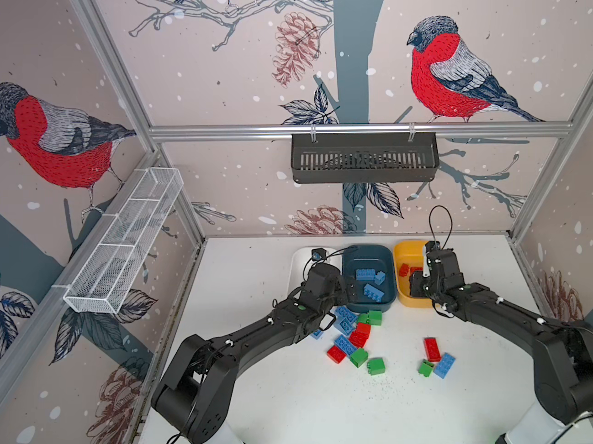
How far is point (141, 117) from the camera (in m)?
0.90
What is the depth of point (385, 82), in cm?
88.2
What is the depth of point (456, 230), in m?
1.27
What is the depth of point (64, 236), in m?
0.70
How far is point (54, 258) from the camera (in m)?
0.66
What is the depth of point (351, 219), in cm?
123.2
